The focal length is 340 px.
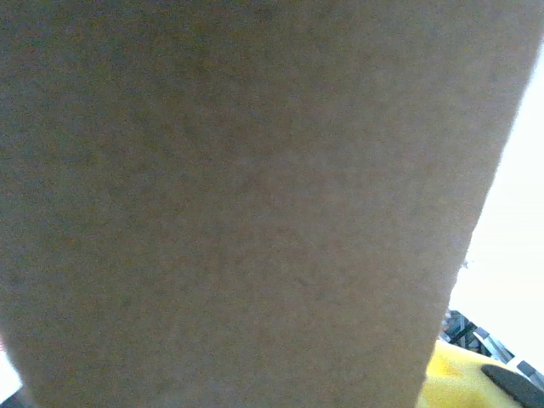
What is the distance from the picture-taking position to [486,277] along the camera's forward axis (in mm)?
428

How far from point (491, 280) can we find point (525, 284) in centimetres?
6.3

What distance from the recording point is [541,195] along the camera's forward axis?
8.67 inches

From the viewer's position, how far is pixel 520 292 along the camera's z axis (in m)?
0.379

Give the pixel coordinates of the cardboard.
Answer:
[247,195]

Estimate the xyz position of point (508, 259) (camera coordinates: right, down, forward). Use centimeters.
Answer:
(25.4, 5.8, 34.9)

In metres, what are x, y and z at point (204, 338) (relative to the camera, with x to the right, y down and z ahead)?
(-0.008, 0.017, 0.043)

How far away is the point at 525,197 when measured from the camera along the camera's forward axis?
9.30 inches

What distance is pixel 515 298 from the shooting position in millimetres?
395

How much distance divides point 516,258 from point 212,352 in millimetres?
388

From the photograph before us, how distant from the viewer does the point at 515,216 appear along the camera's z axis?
0.879ft

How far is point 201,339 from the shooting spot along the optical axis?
0.043m

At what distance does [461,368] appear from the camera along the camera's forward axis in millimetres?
62
